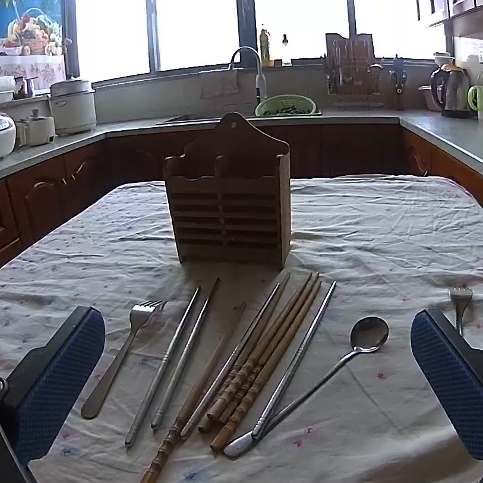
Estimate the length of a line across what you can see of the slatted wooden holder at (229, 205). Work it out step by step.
Real size ≈ 19.3 cm
Edge pixels: (227, 113), (227, 262)
Size in the image = 262 − 113 = 149 px
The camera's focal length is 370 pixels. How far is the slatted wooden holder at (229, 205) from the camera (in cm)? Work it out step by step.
Distance = focal length × real size ÷ size in the image = 370 × 19.3 ÷ 149 = 47.9 cm
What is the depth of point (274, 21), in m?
2.136
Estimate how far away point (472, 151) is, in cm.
78.1
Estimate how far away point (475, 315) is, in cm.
30.9
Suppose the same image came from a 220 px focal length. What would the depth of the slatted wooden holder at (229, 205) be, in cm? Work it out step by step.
Distance = focal length × real size ÷ size in the image = 220 × 19.3 ÷ 149 = 28.5 cm
